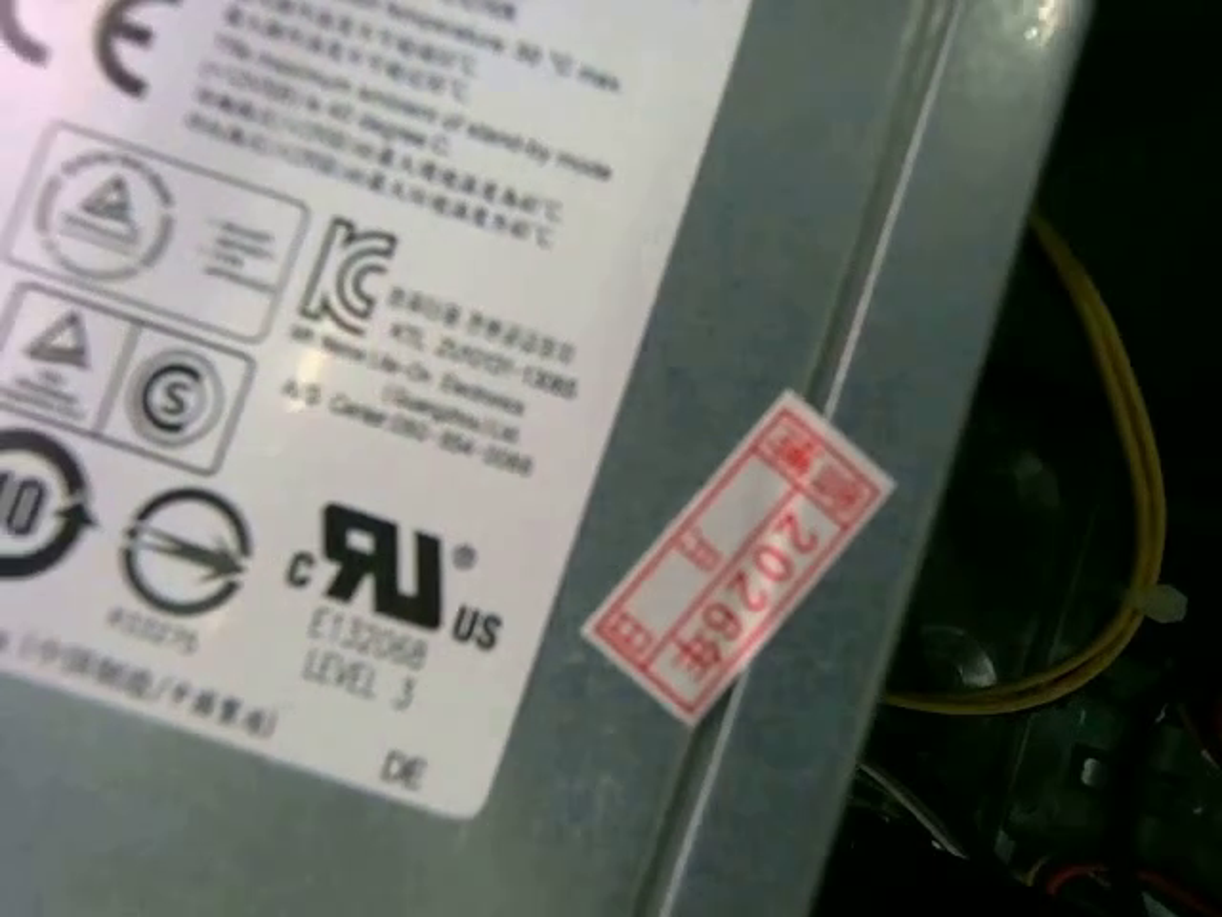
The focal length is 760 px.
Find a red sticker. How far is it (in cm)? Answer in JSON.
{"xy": [760, 533], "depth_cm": 3.6}
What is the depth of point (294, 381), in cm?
3.5
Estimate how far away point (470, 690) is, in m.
0.035
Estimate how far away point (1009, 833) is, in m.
0.183
